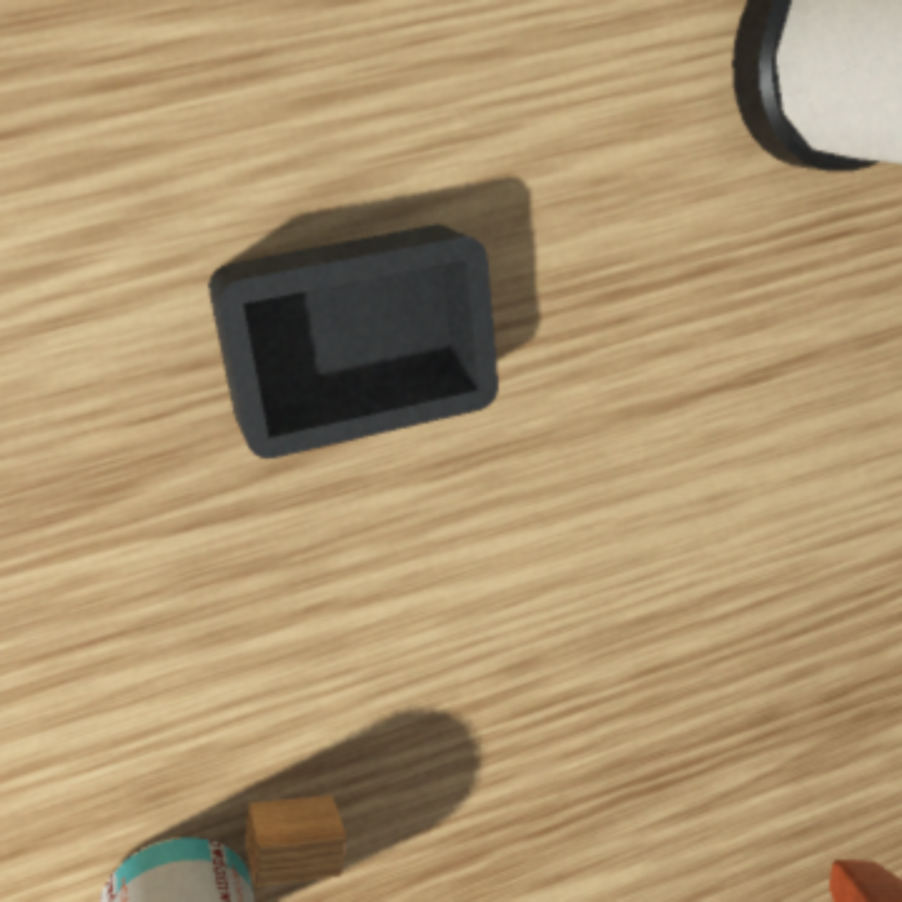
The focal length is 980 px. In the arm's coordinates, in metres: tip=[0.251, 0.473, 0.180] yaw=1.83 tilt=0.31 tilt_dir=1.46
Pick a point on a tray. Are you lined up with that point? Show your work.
Tray: at (357, 339)
Where the gripper would land: (166, 294)
Offset right in the picture ≈ 0.069 m
Offset up in the picture ≈ -0.021 m
Picture right, in the arm's axes = (cos(yaw), sin(yaw)) = (cos(1.83), sin(1.83)) = (-0.256, 0.967)
Picture up, in the arm's axes = (-sin(yaw), cos(yaw)) = (-0.967, -0.256)
Move = offset right × picture right + offset up × picture up = 0.069 × (-0.256, 0.967) + (-0.021) × (-0.967, -0.256) = (0.003, 0.072) m
Target = tip + move = (0.251, 0.473) + (0.003, 0.072) = (0.254, 0.545) m
Length of the move = √(0.003² + 0.072²) = 0.072 m
Lined up (within 0.02 m)? 0.072 ≥ 0.02, so no
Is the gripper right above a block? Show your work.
Block: at (294, 840)
Where the gripper would land: (166, 294)
Offset right in the picture ≈ 0.031 m
Offset up in the picture ≈ -0.231 m
Picture right, in the arm's axes = (cos(yaw), sin(yaw)) = (cos(1.83), sin(1.83)) = (-0.256, 0.967)
Picture up, in the arm's axes = (-sin(yaw), cos(yaw)) = (-0.967, -0.256)
Move = offset right × picture right + offset up × picture up = 0.031 × (-0.256, 0.967) + (-0.231) × (-0.967, -0.256) = (0.215, 0.089) m
Target = tip + move = (0.251, 0.473) + (0.215, 0.089) = (0.466, 0.562) m
Length of the move = √(0.215² + 0.089²) = 0.233 m
Lined up (within 0.02 m)? 0.233 ≥ 0.02, so no
